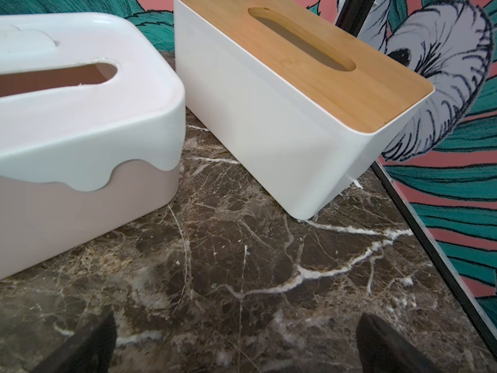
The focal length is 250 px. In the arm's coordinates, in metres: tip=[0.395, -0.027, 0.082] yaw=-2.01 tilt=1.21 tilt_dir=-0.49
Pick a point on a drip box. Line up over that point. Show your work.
Drip box: at (31, 119)
Spot straight below the gripper: (217, 360)
Error right in the picture ≈ -0.102 m
Error up in the picture ≈ 0.071 m
Picture right, in the arm's axes = (cos(yaw), sin(yaw)) = (cos(-2.01), sin(-2.01)) = (-0.425, -0.905)
Picture up, in the arm's axes = (-sin(yaw), cos(yaw)) = (0.905, -0.425)
Move = error right * picture right + error up * picture up = -0.102 * (-0.425, -0.905) + 0.071 * (0.905, -0.425) = (0.108, 0.062) m
New position = tip + move = (0.395, -0.027) + (0.108, 0.062) = (0.503, 0.035) m
Distance to move = sqrt(0.108^2 + 0.062^2) = 0.125 m
Lined up before the move (within 0.02 m)? 0.125 >= 0.02, so no
